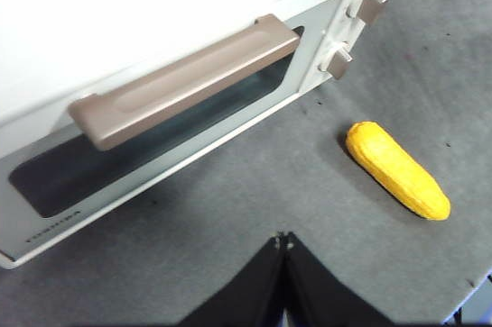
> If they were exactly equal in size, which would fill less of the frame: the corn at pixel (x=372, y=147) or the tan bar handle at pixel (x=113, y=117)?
the corn
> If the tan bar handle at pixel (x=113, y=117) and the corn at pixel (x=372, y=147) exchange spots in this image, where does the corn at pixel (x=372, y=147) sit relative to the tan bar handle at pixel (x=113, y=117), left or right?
left
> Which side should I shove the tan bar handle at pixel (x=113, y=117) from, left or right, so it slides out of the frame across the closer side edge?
right
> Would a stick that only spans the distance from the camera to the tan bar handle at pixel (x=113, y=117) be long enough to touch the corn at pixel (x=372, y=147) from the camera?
no
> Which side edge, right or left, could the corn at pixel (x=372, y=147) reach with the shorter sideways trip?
right
